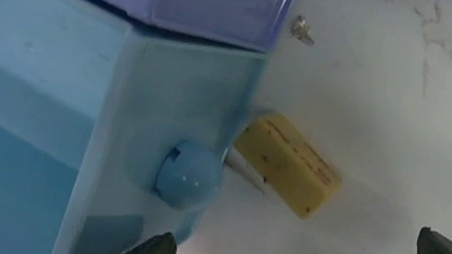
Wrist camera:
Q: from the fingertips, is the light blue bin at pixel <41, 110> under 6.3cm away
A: no
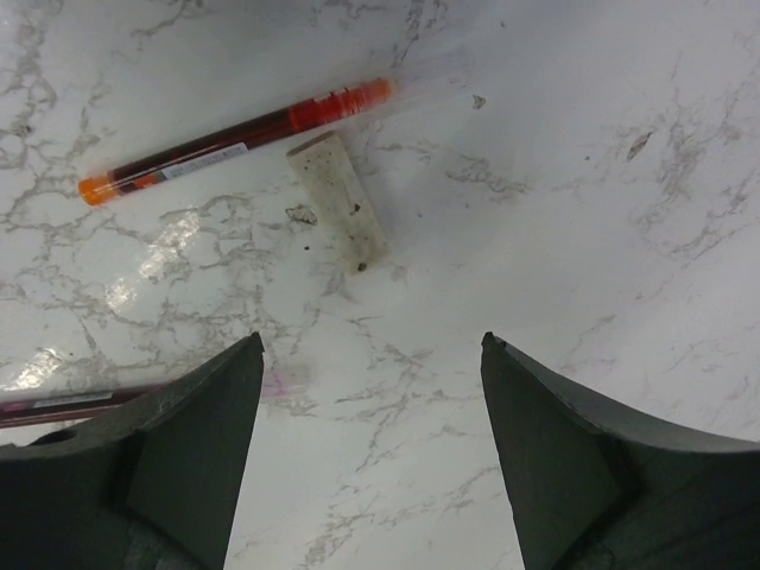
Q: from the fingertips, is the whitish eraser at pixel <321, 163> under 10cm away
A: yes
